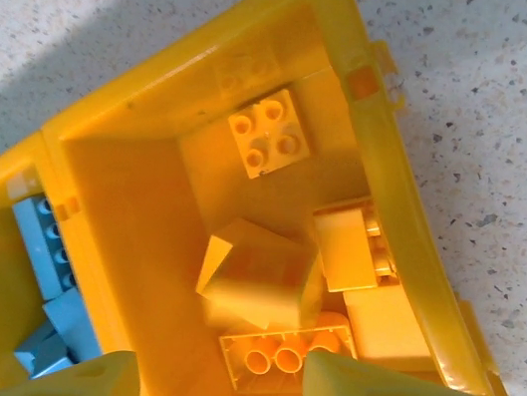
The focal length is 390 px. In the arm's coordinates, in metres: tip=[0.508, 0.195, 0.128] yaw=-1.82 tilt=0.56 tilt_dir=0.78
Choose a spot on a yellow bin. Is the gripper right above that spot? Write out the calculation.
Yellow bin: pixel (143, 177)
Spot straight below the gripper: (311, 276)
Gap right in the picture: about -0.075 m
Gap up in the picture: about 0.041 m
Picture right, in the arm's axes = (cos(yaw), sin(yaw)) = (cos(-1.82), sin(-1.82)) = (-0.247, -0.969)
Picture up, in the arm's axes = (-sin(yaw), cos(yaw)) = (0.969, -0.247)
Move = gap right * picture right + gap up * picture up = -0.075 * (-0.247, -0.969) + 0.041 * (0.969, -0.247) = (0.058, 0.063) m
Goal = tip + move = (0.508, 0.195) + (0.058, 0.063) = (0.566, 0.258) m
Distance to move = sqrt(0.058^2 + 0.063^2) = 0.086 m
Lined up (within 0.02 m)? 0.086 >= 0.02, so no
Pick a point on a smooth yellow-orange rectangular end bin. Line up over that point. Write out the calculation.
Smooth yellow-orange rectangular end bin: pixel (394, 209)
Spot straight below the gripper: (311, 276)
Gap right in the picture: about 0.033 m
Gap up in the picture: about 0.035 m
Picture right, in the arm's axes = (cos(yaw), sin(yaw)) = (cos(-1.82), sin(-1.82)) = (-0.247, -0.969)
Picture up, in the arm's axes = (-sin(yaw), cos(yaw)) = (0.969, -0.247)
Move = gap right * picture right + gap up * picture up = 0.033 * (-0.247, -0.969) + 0.035 * (0.969, -0.247) = (0.026, -0.041) m
Goal = tip + move = (0.508, 0.195) + (0.026, -0.041) = (0.534, 0.154) m
Distance to move = sqrt(0.026^2 + (-0.041)^2) = 0.049 m
Lined up before the move (within 0.02 m)? 0.049 >= 0.02, so no
